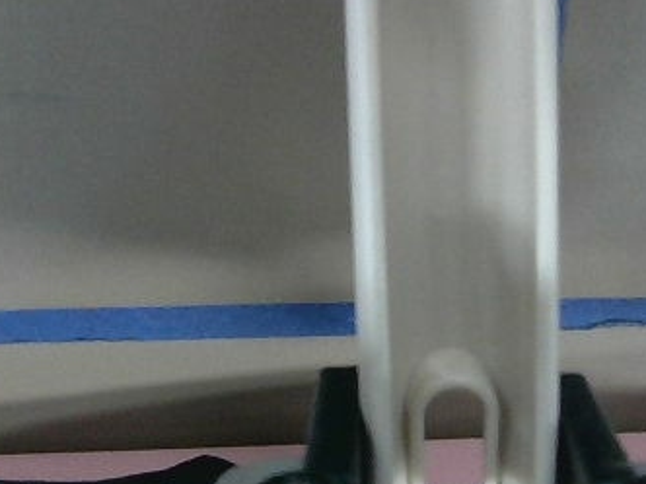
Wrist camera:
the spot at pixel 248,212 distance from viewpoint (cm): 21.1
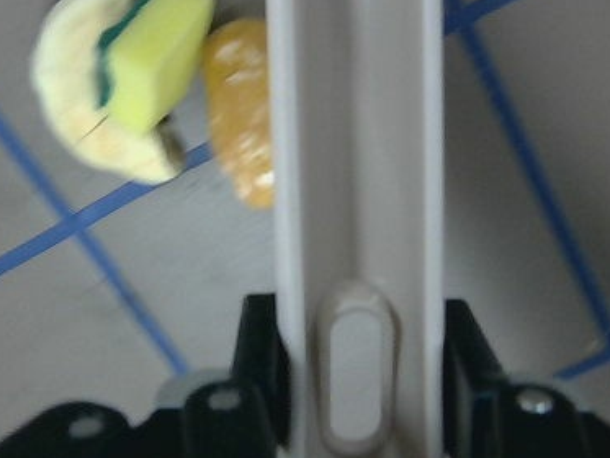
the spot at pixel 514,120 distance from viewpoint (cm): 40.6
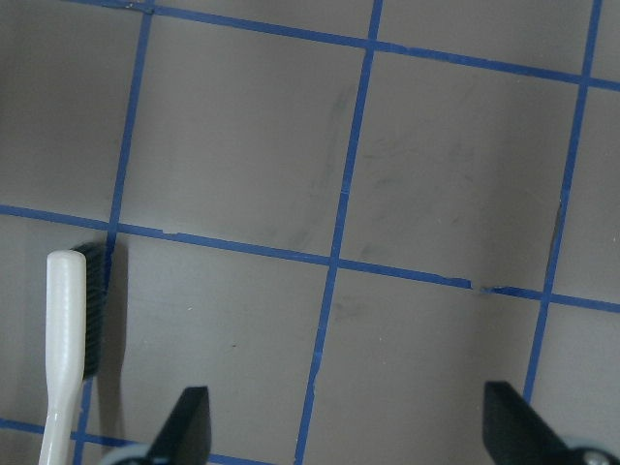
the spot at pixel 510,45 distance from viewpoint (cm): 48.2
